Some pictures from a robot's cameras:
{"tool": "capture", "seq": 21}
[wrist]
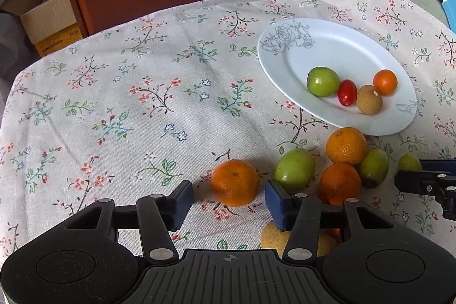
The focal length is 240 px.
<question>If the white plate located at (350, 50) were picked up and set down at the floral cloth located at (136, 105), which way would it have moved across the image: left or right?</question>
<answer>Left</answer>
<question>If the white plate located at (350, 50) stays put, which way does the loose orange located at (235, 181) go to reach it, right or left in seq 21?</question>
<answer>Right</answer>
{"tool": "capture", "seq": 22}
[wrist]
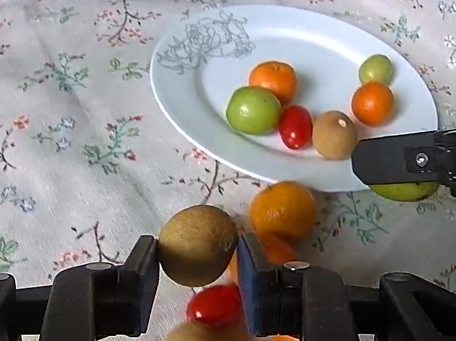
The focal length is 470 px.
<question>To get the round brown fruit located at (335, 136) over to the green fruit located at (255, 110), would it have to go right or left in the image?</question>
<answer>Left</answer>
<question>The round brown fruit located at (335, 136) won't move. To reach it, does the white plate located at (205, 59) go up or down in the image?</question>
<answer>Down</answer>
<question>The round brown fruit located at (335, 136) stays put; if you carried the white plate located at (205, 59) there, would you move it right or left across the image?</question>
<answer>Right</answer>
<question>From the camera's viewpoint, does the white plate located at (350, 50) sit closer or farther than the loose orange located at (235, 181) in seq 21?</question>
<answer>Farther</answer>
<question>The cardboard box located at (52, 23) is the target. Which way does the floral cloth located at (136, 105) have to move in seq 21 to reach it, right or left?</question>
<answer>Left</answer>
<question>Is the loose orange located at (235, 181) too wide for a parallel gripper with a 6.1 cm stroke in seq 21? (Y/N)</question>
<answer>N</answer>
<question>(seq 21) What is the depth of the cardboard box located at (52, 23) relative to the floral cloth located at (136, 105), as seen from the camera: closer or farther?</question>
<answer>Farther</answer>
